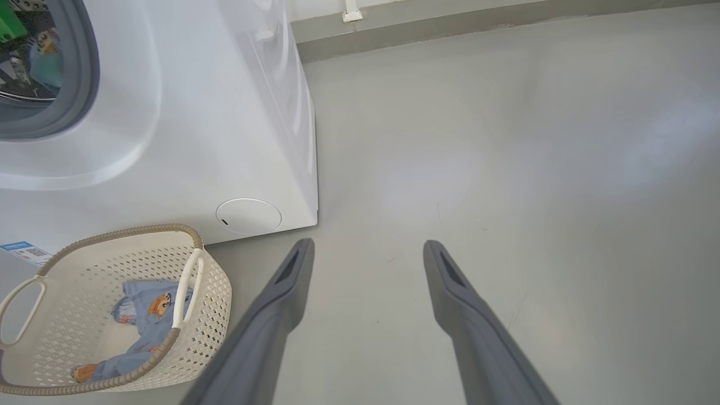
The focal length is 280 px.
The camera's distance to the basket at (214, 315) comes out to 39.8 centimeters.
The washing machine at (224, 112) sits 32.4 centimeters from the camera.
The z-distance from the camera to point (401, 145) is 65.2 centimeters.
Along the optical axis, point (606, 166) is offset behind point (289, 113) by 8.3 centimeters.
Comparing point (593, 99) and point (549, 305), the more distant object is point (593, 99).
The image puts point (65, 163) at a depth of 36.4 centimeters.
The washing machine at (224, 112) and the basket at (214, 315) are 28.7 centimeters apart.
Point (413, 360) sits 38.6 centimeters from the camera.
